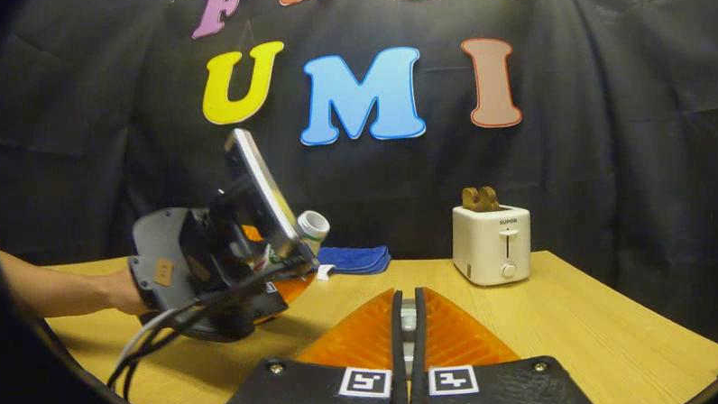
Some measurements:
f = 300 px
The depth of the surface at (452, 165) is 708 mm.
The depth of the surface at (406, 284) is 562 mm.
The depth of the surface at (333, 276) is 648 mm.
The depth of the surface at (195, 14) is 949 mm.
